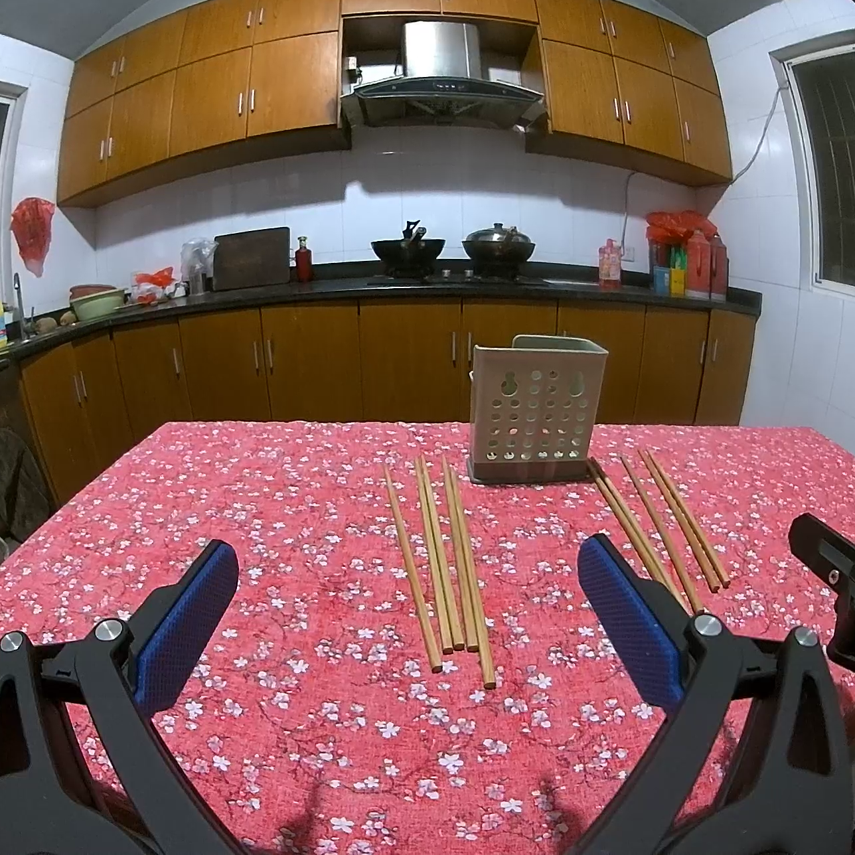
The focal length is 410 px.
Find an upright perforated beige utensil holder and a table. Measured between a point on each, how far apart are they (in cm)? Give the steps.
Upright perforated beige utensil holder: pixel (533, 413), depth: about 39.6 cm
Table: pixel (291, 723), depth: about 17.6 cm
Difference across the image: about 25.9 cm
Depth difference = 39.6 - 17.6 = 22.0 cm
Distance = sqrt(difference across the image^2 + depth difference^2) = sqrt(25.9^2 + 22.0^2) = 34.0 cm
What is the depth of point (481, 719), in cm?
18.0
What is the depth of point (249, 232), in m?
1.828
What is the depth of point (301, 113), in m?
1.339
